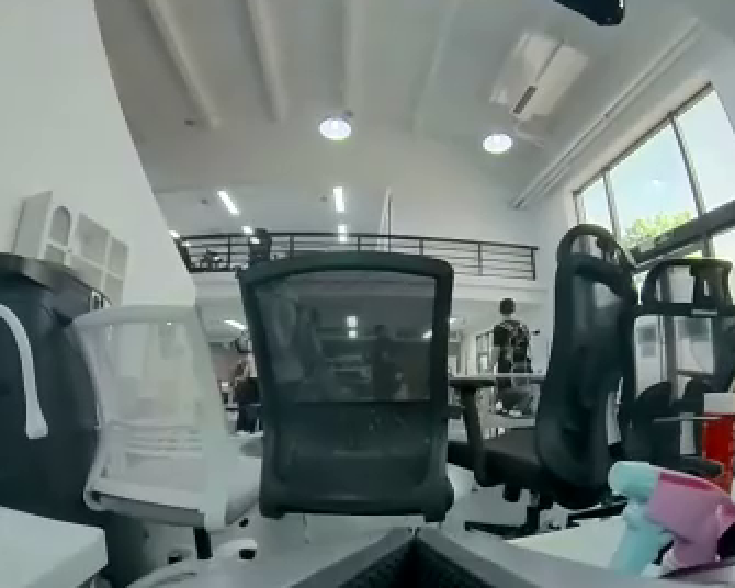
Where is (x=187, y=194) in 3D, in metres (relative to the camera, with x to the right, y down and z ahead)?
(-3.477, -2.023, 6.250)

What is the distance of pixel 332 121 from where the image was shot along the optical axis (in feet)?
16.553

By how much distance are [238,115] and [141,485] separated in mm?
6856

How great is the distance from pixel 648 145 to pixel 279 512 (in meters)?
5.926

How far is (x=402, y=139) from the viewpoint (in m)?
6.004

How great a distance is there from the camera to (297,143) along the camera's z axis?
6.039 meters

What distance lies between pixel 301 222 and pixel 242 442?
5.859 metres

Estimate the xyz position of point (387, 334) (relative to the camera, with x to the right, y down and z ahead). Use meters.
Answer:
(0.043, 0.089, 0.728)

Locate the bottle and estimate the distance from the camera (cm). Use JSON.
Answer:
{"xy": [676, 512], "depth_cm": 8.2}

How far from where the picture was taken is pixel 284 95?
5.650 meters

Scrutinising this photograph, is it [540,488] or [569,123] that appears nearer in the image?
[540,488]

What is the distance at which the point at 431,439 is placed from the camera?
0.718 meters

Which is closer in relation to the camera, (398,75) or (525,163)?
(398,75)

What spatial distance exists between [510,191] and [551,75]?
7.889ft

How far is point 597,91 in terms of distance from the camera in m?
3.809

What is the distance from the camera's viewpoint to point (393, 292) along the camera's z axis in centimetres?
70.9

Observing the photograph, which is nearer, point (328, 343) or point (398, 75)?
point (328, 343)

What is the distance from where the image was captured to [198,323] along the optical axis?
700mm
